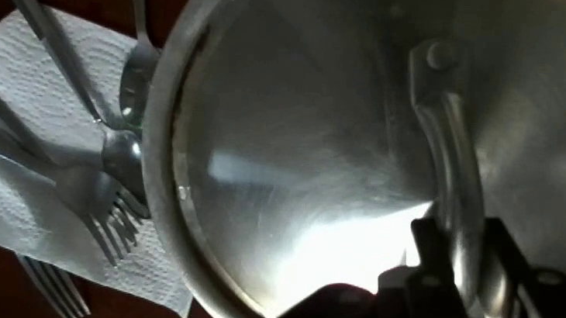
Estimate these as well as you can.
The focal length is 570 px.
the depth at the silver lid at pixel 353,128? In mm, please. Estimated at 179 mm.
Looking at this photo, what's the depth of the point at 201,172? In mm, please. Its depth is about 188 mm.
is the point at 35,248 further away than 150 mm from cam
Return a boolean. True
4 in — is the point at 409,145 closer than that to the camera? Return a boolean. False
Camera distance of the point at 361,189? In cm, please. Looks like 18.1 cm.
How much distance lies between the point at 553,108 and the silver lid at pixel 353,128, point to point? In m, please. 0.064 m
